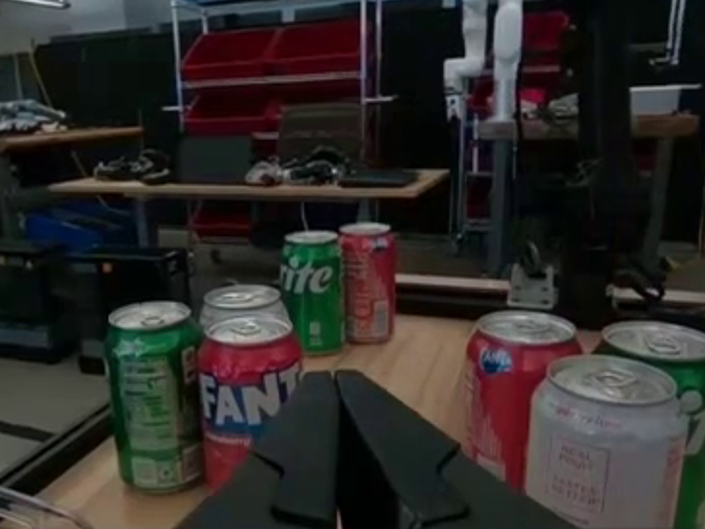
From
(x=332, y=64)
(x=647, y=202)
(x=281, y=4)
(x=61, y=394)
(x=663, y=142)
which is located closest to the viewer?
(x=647, y=202)

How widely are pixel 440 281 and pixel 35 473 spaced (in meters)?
0.583

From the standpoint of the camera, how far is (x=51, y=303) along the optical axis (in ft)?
9.502

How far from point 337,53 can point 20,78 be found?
299.3 cm

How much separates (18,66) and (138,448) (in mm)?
5468

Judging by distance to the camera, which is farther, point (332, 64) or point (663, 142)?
point (332, 64)

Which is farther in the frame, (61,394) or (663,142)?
(663,142)

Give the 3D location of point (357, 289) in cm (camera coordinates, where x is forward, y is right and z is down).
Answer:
(66.4, 0.3, 2.7)

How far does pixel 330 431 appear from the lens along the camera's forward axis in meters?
0.079

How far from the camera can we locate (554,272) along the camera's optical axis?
74.2 cm

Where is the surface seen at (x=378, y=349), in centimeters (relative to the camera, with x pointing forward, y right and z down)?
(66.3, 2.5, 8.9)

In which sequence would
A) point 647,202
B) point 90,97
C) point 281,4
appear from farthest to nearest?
point 90,97, point 281,4, point 647,202

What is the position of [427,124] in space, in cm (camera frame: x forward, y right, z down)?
(379.2, 41.6, -80.9)

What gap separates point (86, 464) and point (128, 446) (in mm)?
78

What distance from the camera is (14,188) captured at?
3.400 metres

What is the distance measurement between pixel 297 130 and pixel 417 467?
3337mm

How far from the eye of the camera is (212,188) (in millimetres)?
2757

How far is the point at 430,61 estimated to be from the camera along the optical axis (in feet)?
12.391

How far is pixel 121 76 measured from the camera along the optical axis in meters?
4.373

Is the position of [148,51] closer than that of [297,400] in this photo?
No

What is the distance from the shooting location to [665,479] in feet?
0.938

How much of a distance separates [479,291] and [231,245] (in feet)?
9.460

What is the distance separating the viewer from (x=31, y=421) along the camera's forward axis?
228.0 cm
